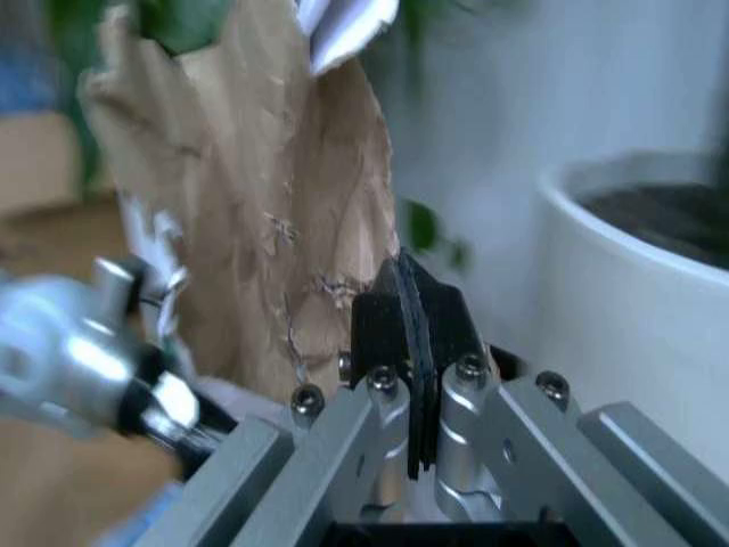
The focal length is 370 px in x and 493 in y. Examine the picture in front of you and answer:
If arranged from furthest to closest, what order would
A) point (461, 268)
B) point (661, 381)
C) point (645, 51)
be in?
point (461, 268) > point (645, 51) > point (661, 381)

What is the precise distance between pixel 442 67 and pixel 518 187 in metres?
0.270

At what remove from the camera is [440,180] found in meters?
0.932

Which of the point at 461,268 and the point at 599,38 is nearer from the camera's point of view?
the point at 599,38

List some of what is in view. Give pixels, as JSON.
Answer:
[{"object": "crumpled wrapper", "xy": [273, 218]}]

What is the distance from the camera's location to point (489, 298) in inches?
37.05

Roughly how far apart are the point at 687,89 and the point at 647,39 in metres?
0.091

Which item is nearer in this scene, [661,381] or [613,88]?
[661,381]

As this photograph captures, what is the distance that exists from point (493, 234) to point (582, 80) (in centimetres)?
29.7

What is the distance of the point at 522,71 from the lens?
755 mm

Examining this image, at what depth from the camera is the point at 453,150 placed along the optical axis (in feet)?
2.919

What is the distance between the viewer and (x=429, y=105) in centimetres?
89.2

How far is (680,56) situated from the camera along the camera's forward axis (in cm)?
61.0

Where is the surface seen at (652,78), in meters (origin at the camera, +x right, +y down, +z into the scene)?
(0.508, -0.259, 0.637)

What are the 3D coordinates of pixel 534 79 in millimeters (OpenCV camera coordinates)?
(353, -300, 746)

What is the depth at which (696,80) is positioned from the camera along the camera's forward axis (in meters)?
0.606

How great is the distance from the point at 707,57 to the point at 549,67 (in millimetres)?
234

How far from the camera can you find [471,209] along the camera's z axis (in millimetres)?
905
